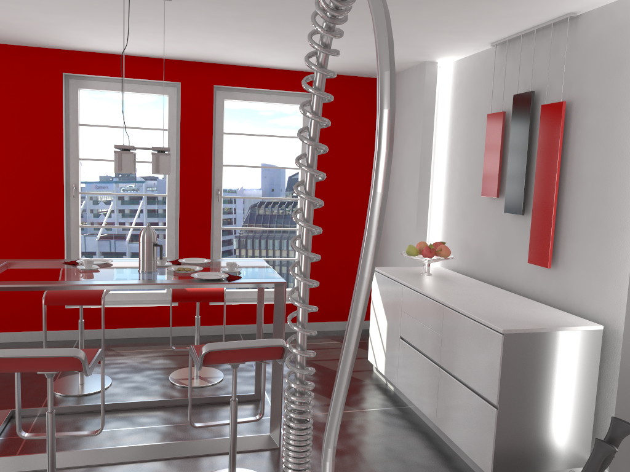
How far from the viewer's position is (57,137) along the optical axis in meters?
4.81

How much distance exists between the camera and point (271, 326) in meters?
5.51

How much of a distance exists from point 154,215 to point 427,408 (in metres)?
3.13

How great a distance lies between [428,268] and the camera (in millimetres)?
4158

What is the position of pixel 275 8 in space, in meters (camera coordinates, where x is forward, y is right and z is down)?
(3.31, -0.24, -1.38)

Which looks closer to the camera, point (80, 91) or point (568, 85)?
point (568, 85)

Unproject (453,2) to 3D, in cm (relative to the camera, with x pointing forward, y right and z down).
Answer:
(306, 78, -131)

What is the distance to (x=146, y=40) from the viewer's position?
429 cm

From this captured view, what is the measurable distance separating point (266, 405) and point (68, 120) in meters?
3.14

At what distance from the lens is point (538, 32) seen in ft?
11.6

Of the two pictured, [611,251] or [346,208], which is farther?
[346,208]

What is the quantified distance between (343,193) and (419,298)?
84.5 inches

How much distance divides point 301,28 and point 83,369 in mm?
2606

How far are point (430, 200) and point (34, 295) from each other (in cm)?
367

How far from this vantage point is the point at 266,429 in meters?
3.45

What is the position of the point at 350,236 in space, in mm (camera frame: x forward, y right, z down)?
(5625, 365, 3)

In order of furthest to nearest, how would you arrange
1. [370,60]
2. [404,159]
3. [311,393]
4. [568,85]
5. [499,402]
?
[404,159]
[370,60]
[568,85]
[499,402]
[311,393]

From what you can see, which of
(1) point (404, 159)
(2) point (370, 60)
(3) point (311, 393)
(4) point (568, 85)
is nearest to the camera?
(3) point (311, 393)

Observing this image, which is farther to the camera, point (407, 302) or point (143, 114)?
point (143, 114)

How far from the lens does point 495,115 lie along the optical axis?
388 centimetres

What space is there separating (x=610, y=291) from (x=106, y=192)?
4.19 meters

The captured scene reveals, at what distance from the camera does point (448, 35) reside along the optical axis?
148 inches

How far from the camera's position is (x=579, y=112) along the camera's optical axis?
10.4ft
